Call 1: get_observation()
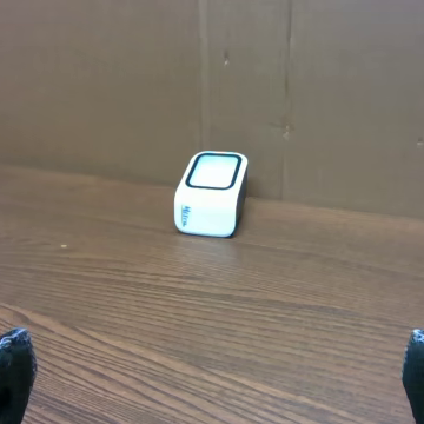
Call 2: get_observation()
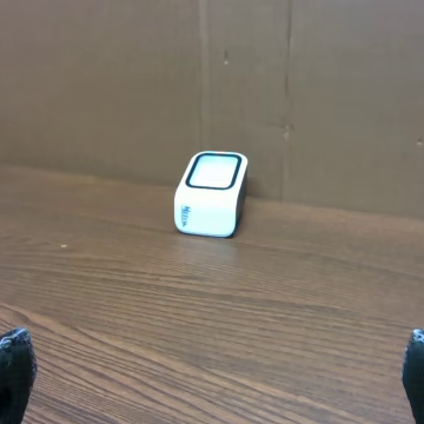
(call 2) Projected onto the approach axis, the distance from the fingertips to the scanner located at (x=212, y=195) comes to 41.4 cm.
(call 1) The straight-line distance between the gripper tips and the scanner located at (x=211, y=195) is 43.3 cm.
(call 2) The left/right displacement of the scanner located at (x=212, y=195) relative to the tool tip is 0.9 cm to the left.
